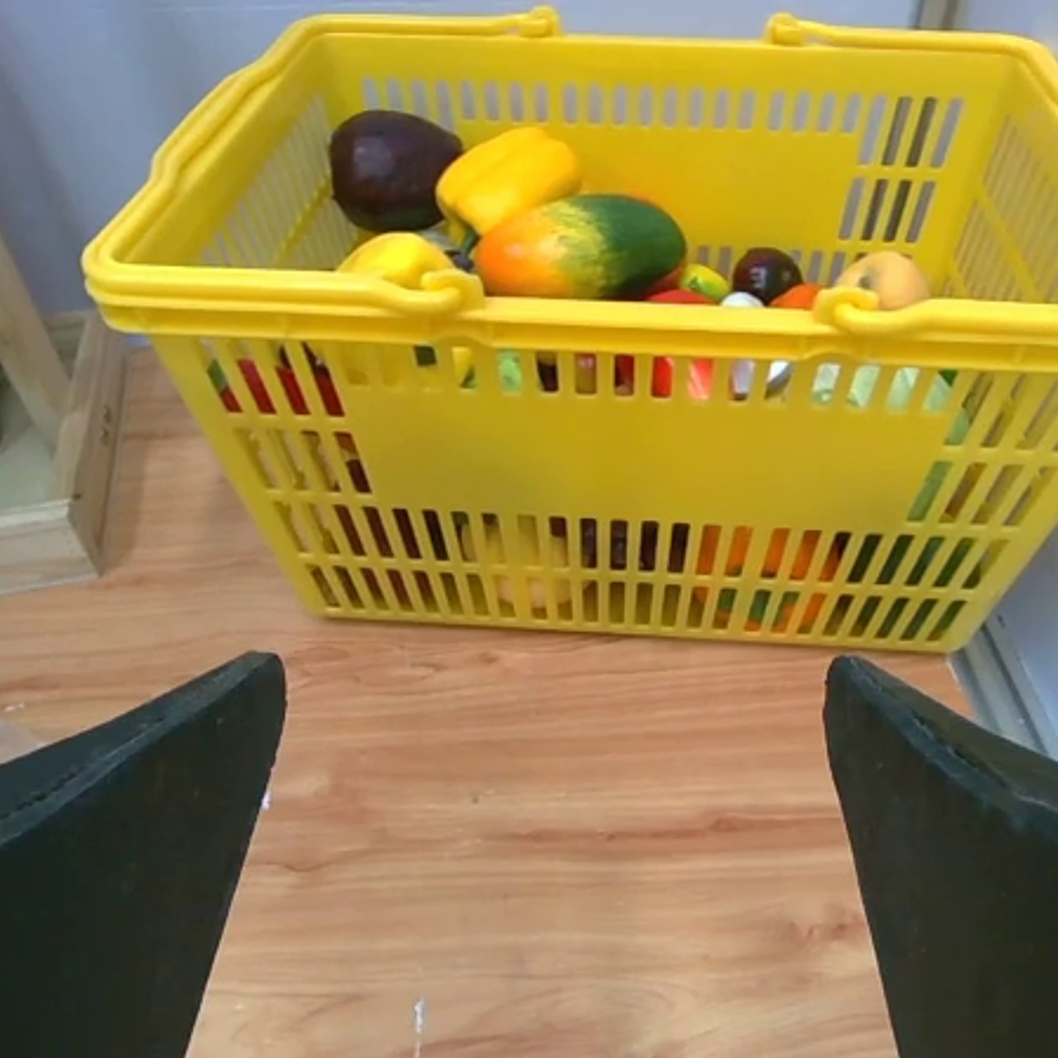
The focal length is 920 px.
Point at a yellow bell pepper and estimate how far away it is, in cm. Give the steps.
Pixel: (519, 170)
Endpoints: (442, 205), (572, 148)
Size in pixels = √((572 - 442)² + (205 - 148)²) = 142 px
Real size ≈ 8.3 cm
Distance from the camera = focal length · real size / size in pixels = 920 · 8.3 / 142 = 53.8 cm
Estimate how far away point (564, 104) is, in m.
0.572
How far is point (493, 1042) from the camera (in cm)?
38.4
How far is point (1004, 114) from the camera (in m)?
0.536
